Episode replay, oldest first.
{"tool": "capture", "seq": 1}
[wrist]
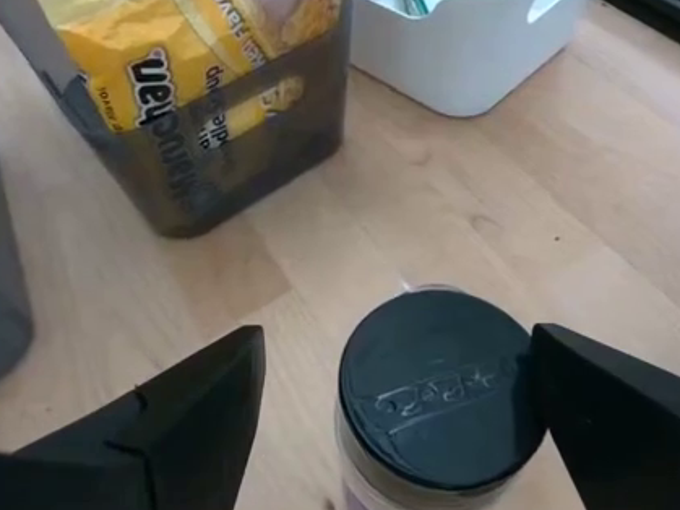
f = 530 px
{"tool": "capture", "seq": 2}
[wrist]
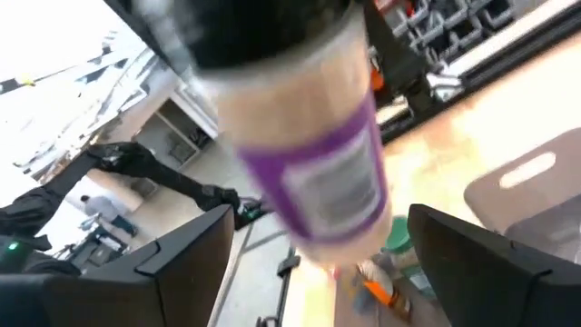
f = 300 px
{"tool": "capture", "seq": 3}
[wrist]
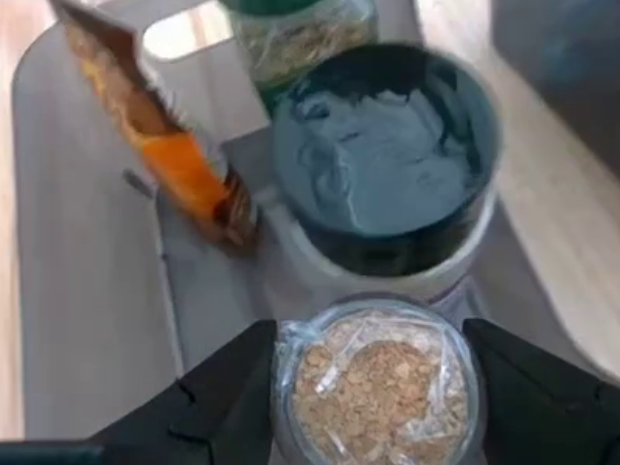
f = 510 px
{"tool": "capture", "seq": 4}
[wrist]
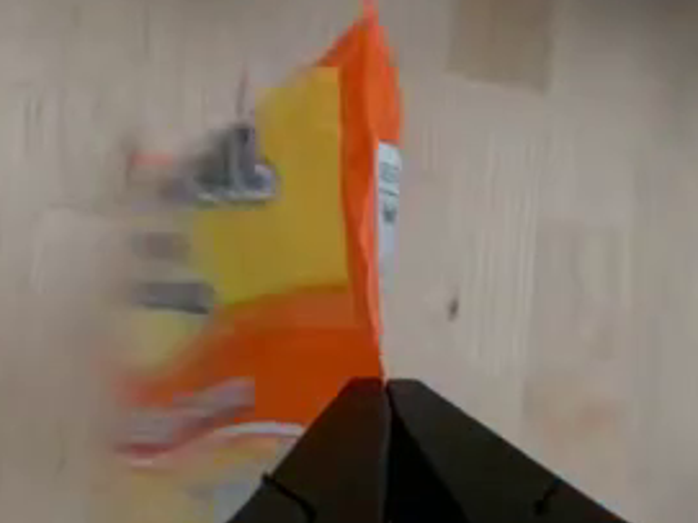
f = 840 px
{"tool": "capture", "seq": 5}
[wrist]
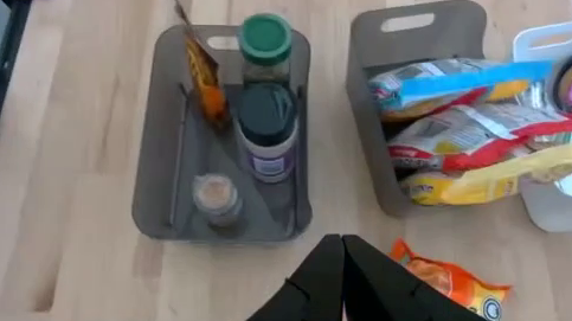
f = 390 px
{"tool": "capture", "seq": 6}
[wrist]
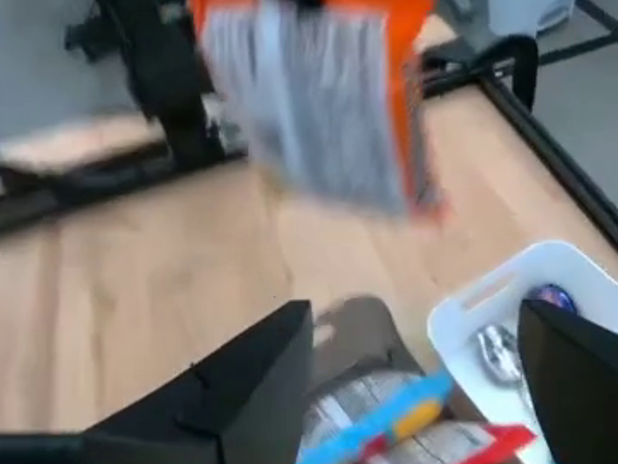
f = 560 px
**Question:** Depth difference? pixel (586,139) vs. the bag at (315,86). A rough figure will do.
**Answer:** ~1.50 m

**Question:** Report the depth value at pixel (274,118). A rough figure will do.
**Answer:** ~0.27 m

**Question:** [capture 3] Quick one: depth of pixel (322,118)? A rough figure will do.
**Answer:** ~0.10 m

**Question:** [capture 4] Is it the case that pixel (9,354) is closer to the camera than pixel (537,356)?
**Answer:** Yes

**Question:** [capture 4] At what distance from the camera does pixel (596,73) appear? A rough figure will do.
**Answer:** ~0.37 m

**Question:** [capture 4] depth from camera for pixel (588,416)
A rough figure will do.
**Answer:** ~0.35 m

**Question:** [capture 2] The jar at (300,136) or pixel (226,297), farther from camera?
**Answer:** Pixel (226,297)

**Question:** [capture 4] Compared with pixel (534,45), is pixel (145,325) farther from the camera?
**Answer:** No

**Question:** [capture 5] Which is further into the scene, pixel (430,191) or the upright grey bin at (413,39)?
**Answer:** The upright grey bin at (413,39)

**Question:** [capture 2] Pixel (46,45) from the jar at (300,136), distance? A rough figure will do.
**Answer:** ~4.13 m

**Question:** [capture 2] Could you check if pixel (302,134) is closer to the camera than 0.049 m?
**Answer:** No

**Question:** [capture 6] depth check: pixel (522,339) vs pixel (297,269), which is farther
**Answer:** Pixel (297,269)

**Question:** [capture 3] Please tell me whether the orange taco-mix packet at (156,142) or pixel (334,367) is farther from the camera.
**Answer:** The orange taco-mix packet at (156,142)

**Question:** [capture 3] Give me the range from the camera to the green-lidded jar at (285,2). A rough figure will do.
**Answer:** ~0.13 m

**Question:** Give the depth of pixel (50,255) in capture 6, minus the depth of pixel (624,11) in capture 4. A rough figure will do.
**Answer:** 0.27 m

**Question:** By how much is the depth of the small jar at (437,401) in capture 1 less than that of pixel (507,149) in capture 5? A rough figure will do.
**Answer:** 0.16 m

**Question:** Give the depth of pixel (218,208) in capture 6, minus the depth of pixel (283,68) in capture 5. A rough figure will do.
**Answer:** 0.31 m

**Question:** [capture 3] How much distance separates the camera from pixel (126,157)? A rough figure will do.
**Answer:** ~0.25 m

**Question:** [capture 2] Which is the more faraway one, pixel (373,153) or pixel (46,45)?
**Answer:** Pixel (46,45)

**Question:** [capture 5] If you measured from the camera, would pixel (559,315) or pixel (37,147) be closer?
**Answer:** Pixel (559,315)

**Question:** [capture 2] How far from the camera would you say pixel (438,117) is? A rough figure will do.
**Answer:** ~0.61 m

